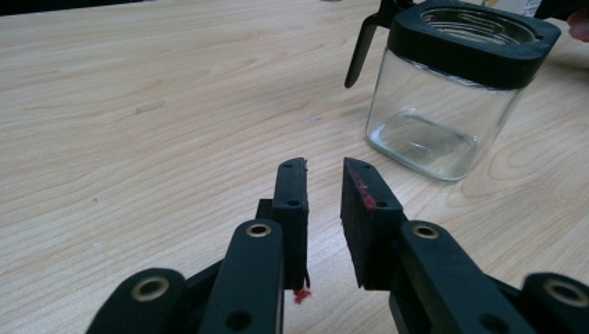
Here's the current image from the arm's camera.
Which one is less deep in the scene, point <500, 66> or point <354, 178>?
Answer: point <354, 178>
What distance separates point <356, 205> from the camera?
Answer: 8.8 centimetres
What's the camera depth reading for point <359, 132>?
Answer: 32.8 centimetres
